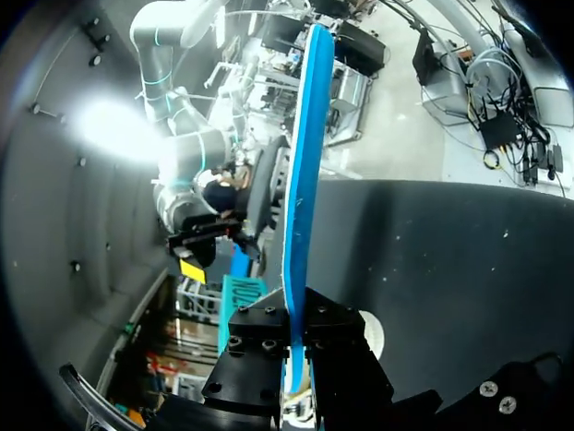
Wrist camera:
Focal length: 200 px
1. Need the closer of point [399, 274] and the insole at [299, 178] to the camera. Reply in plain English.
Comparing how far point [399, 274] and the insole at [299, 178] are from the camera, the nearer is the insole at [299, 178].
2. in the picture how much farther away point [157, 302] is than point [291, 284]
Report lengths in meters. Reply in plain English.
Point [157, 302] is more remote from the camera than point [291, 284] by 3.755m.
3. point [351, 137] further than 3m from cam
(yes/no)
No.
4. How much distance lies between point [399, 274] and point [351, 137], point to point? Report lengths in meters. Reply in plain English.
As the crow flies, point [399, 274] to point [351, 137] is 1.807m.
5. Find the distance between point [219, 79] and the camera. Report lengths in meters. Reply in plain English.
The range from the camera to point [219, 79] is 4.676m.
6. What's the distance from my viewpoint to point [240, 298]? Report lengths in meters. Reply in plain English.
Along the camera's viewing axis, point [240, 298] is 0.559m out.
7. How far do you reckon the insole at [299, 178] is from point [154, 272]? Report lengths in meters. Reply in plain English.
A straight line from the insole at [299, 178] to point [154, 272] would be 5.842m long.
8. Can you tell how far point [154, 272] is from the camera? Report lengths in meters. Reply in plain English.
From the viewpoint of this photo, point [154, 272] is 4.323m away.
